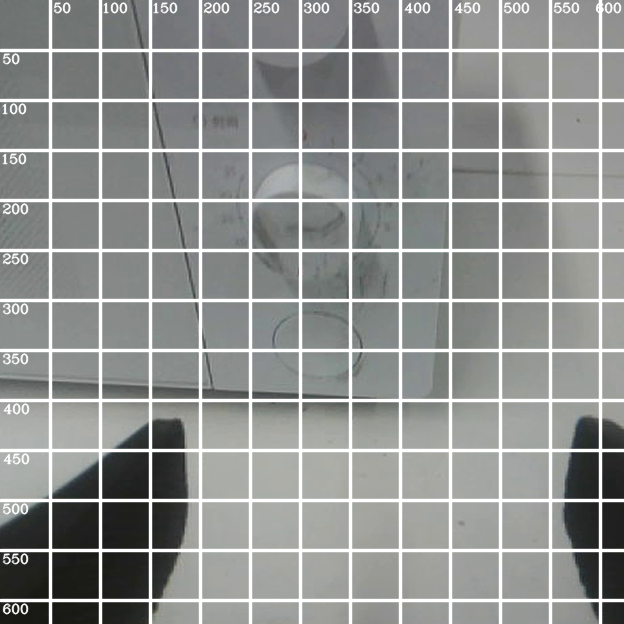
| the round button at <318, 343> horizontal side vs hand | left |
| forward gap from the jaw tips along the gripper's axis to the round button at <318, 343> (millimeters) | 140 |
